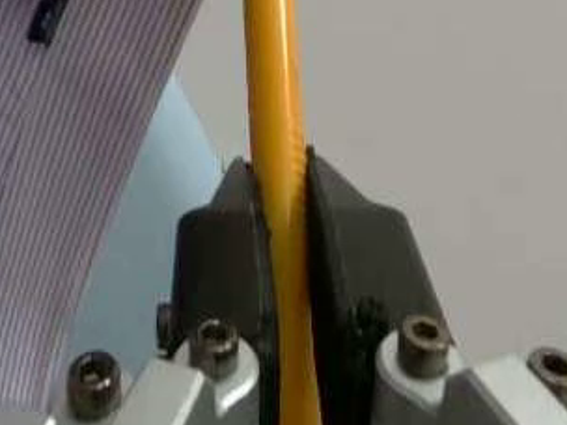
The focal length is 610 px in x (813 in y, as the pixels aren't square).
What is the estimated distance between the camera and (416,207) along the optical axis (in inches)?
21.09

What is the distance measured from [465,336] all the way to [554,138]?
14.6 centimetres

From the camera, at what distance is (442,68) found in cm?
53.4

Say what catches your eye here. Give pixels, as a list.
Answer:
- yellow hanger [269, 36]

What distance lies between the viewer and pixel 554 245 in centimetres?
52.9

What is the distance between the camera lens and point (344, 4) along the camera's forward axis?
54.4 centimetres

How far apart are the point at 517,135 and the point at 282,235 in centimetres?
45.2

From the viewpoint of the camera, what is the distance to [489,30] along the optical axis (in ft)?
1.75

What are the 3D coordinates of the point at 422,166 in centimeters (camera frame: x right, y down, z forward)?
(11.8, -3.0, 53.5)

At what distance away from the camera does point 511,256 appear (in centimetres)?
52.8

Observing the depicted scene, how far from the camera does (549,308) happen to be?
528 millimetres

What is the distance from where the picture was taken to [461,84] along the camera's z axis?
533 millimetres

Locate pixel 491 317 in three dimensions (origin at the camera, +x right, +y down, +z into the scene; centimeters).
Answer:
(17.3, 6.6, 52.8)

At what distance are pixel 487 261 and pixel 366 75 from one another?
15.7 cm
